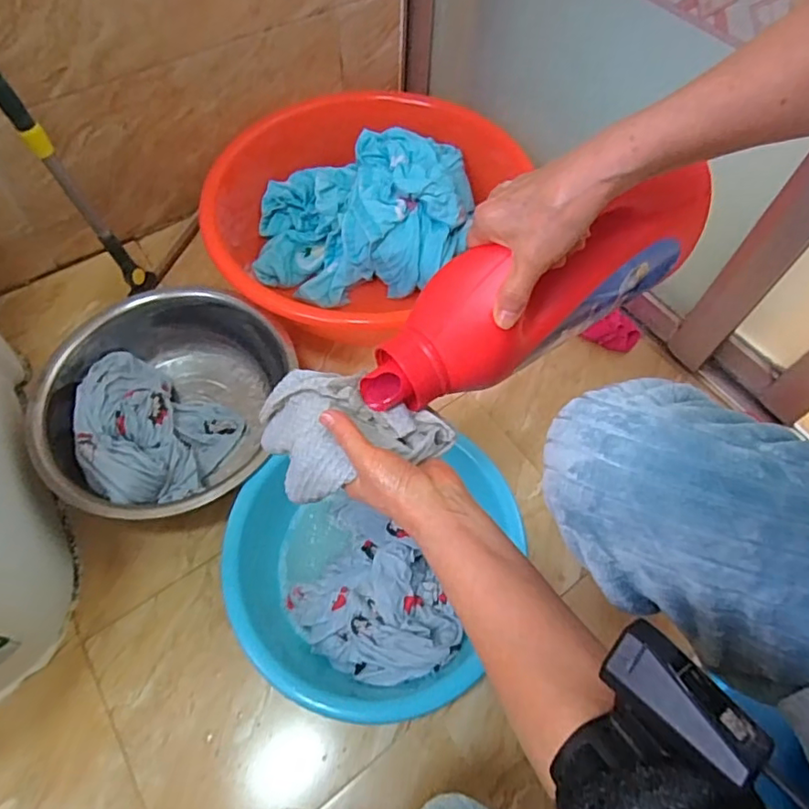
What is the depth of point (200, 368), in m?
0.74
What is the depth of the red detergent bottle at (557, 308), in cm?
45.3
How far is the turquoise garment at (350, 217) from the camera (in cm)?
97.5
